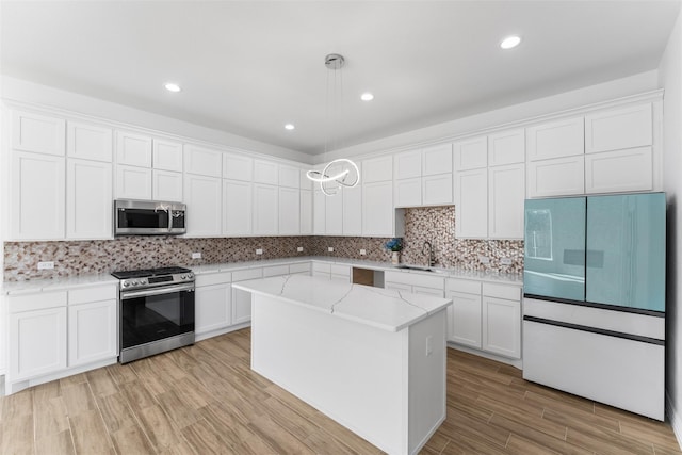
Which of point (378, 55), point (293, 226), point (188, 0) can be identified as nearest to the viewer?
point (188, 0)

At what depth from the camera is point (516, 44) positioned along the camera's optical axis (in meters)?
2.43

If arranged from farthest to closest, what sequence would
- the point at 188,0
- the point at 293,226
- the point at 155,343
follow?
1. the point at 293,226
2. the point at 155,343
3. the point at 188,0

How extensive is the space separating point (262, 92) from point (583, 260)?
3684mm

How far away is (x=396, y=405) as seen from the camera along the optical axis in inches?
76.7

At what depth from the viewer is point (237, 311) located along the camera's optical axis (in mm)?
4281

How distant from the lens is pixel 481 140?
3.63 metres

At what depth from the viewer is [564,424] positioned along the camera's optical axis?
226cm

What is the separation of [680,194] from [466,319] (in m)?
2.16

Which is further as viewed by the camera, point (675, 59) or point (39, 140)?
point (39, 140)

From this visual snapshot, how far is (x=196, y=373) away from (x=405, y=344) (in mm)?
2393

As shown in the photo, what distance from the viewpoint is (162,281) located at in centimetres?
347

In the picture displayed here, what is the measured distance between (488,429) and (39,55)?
5.01m

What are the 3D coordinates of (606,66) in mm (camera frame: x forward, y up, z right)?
(2775, 1553, 2565)

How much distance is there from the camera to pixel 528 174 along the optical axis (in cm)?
327

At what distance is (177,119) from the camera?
420cm

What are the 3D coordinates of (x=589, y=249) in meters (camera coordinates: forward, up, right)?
(2.52, -0.20, 2.18)

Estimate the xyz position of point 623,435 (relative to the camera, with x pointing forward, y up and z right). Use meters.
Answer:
(2.14, -1.55, 2.11)

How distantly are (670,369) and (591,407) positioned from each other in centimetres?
68

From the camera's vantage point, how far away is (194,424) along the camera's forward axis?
2.25 metres

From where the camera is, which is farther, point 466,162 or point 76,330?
point 466,162

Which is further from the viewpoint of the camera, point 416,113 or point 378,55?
point 416,113

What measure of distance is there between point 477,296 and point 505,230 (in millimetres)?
859
